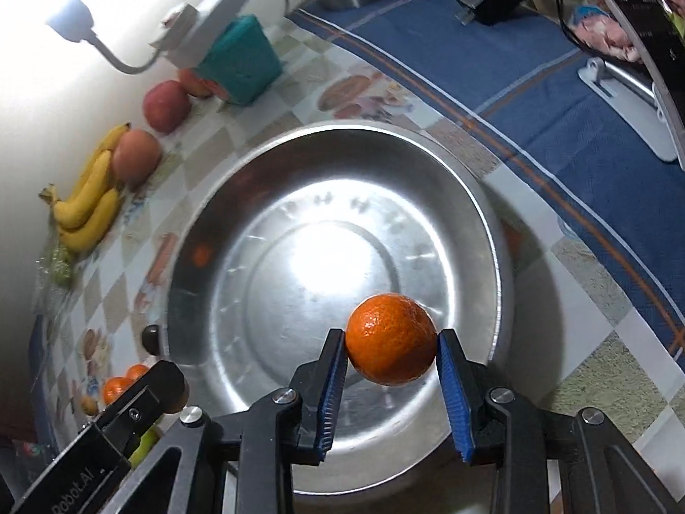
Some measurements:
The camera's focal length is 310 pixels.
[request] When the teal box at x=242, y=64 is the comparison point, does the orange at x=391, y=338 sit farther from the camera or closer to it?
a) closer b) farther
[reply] a
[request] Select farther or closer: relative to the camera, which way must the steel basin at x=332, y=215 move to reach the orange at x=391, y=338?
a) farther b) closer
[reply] b
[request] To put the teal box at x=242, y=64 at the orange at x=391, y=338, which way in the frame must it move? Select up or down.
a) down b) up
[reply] a
